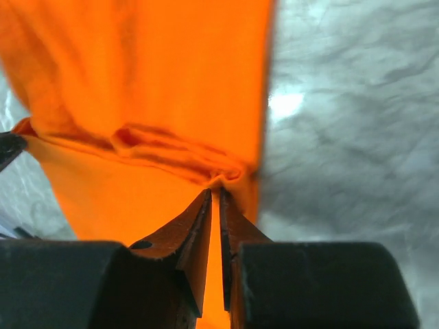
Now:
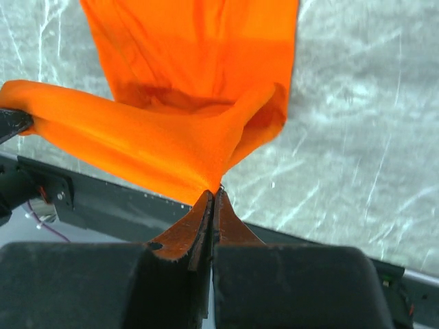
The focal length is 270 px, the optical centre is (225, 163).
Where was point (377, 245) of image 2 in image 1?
out of view
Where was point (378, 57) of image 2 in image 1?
hidden
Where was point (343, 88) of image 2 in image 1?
hidden
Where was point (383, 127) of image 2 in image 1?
out of view
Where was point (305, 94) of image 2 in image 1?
hidden
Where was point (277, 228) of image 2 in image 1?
out of view
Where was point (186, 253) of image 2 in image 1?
on the gripper
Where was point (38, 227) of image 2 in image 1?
hidden
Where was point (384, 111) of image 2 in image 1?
out of view
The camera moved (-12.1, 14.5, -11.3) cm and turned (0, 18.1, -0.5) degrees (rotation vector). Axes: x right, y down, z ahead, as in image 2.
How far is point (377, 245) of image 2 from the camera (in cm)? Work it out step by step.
Match in image 1: out of view, so can't triangulate
Depth ≈ 34.5 cm
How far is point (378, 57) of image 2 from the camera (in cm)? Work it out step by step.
Match in image 1: hidden, so can't triangulate
Depth ≈ 25.2 cm
